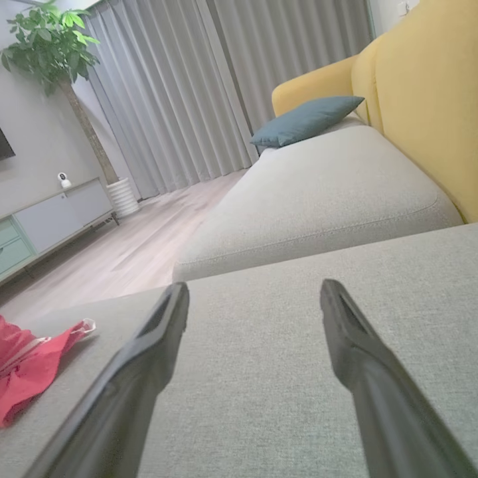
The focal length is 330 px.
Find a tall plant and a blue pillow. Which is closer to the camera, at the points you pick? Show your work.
Tall plant: pixel (50, 57), depth ≈ 286.6 cm
Blue pillow: pixel (295, 127), depth ≈ 156.1 cm
Comparison: 156.1 < 286.6
Closer: blue pillow
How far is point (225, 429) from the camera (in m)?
0.211
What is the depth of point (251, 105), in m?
3.534
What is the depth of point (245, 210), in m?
0.744
